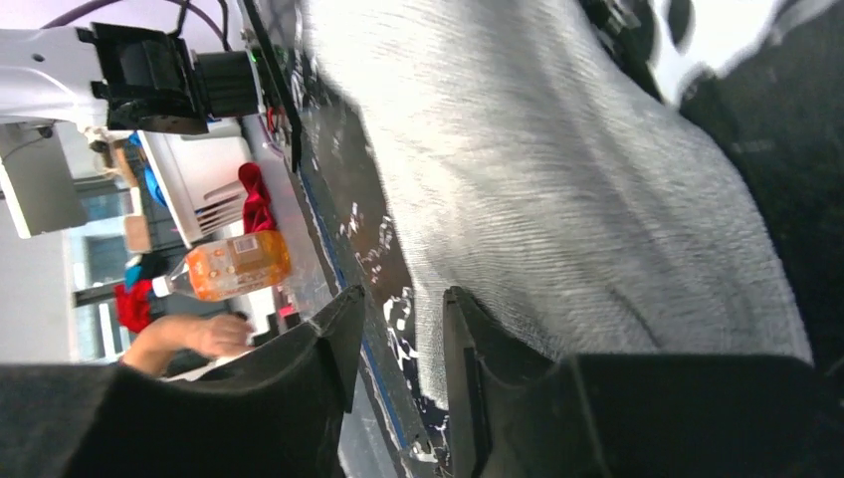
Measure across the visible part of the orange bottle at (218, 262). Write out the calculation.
True size: about 9.1 cm
Edge pixels: (213, 242), (227, 298)
Size in the image = sqrt((227 - 213)^2 + (298 - 242)^2) = 58 px
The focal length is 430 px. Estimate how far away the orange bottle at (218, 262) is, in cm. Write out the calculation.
Distance = focal length * true size / size in the image = 430 * 9.1 / 58 = 67.5 cm
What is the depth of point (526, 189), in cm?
10.1
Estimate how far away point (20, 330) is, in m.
2.21
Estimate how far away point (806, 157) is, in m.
0.06
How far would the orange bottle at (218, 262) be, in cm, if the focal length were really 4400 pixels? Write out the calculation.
Distance = focal length * true size / size in the image = 4400 * 9.1 / 58 = 690.3 cm
